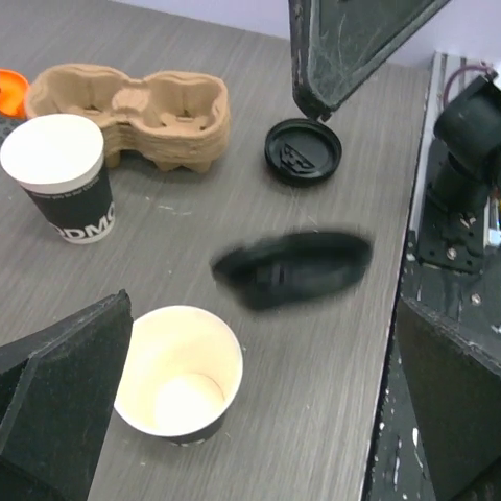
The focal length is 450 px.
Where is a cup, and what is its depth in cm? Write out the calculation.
Position in the image: (53, 146)
Opposite edges: (28, 121), (113, 222)
Apparent size = √((113 - 28)² + (222 - 121)²) = 132 px
True size ≈ 12.2 cm
Depth = focal length × true size / apparent size = 450 × 12.2 / 132 = 41.6 cm
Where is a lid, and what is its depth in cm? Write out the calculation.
Position in the image: (302, 145)
Opposite edges: (264, 152), (341, 152)
Apparent size = 341 - 264 = 77 px
True size ≈ 9.3 cm
Depth = focal length × true size / apparent size = 450 × 9.3 / 77 = 54.4 cm
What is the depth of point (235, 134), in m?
0.584
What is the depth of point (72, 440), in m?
0.106
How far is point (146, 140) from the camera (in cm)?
47.4
